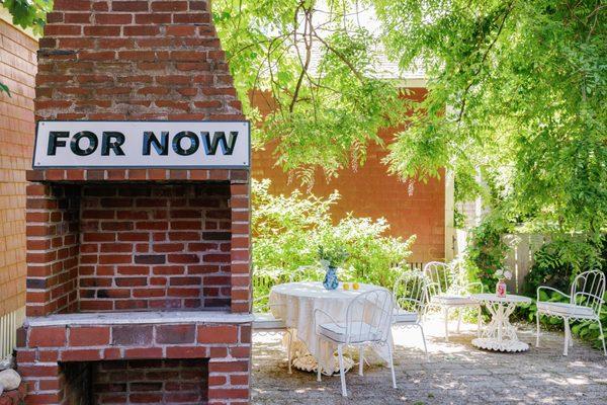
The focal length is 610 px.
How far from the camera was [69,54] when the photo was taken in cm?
386

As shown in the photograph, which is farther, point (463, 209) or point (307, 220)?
point (463, 209)

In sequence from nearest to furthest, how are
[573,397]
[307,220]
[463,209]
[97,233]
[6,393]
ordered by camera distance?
[6,393]
[97,233]
[573,397]
[307,220]
[463,209]

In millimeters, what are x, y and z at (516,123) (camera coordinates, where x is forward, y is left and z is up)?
(6406, -2225, 830)

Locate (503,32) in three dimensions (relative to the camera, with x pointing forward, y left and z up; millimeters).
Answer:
(6340, -2066, 1752)

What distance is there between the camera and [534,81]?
539 centimetres

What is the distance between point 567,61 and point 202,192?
3.23 m

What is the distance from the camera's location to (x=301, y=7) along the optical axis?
23.2 feet

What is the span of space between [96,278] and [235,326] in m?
1.13

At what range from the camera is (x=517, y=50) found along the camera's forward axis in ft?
17.5

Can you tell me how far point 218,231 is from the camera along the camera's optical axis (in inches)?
171

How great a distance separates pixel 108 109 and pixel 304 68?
3.31 meters

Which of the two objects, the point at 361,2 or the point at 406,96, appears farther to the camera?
the point at 406,96

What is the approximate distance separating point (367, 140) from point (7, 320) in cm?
654

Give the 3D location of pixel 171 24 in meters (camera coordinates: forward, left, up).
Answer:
(3.92, 0.84, 1.13)

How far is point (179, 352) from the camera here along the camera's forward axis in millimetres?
3781

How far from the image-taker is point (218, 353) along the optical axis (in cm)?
380

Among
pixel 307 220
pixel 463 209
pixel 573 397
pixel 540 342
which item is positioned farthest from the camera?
pixel 463 209

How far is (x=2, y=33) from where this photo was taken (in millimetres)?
5551

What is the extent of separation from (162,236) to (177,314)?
61 centimetres

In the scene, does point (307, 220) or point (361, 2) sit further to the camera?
point (307, 220)

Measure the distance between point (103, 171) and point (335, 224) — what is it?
678cm

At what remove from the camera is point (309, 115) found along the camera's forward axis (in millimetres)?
7074
